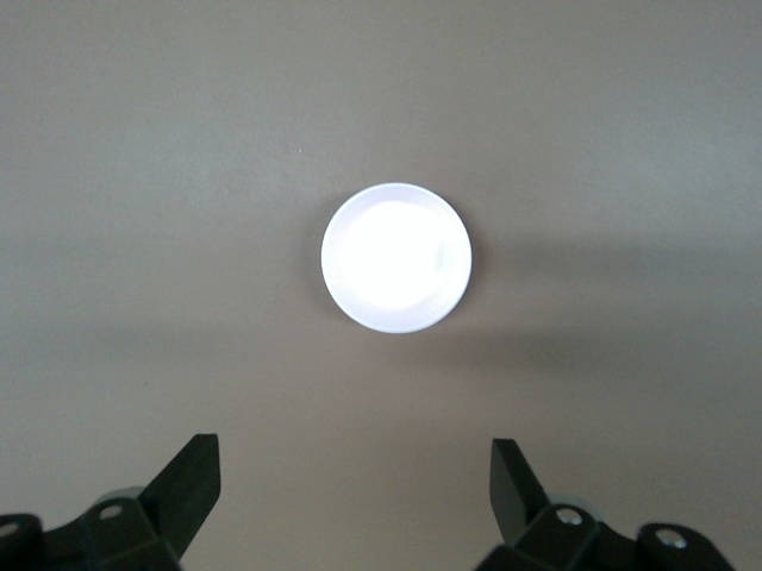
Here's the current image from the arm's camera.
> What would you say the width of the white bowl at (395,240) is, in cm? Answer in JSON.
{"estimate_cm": 12.2}
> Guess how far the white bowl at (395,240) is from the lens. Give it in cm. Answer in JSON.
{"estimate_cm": 40.7}
